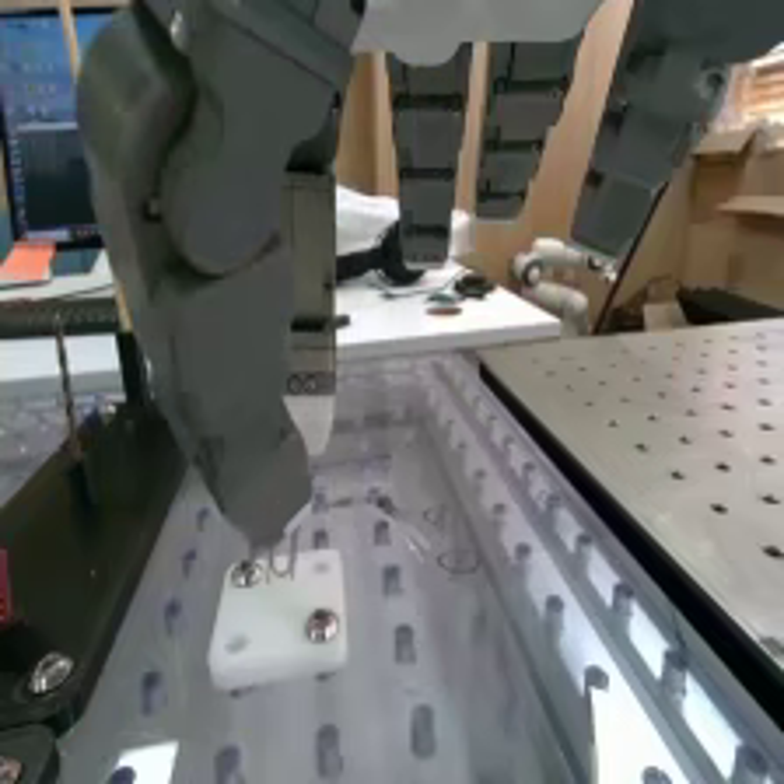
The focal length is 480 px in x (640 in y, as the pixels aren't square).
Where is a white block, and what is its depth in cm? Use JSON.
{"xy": [264, 656], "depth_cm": 13.4}
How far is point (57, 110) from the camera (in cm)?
88.1
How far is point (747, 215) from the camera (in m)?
2.54
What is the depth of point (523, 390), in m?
0.31
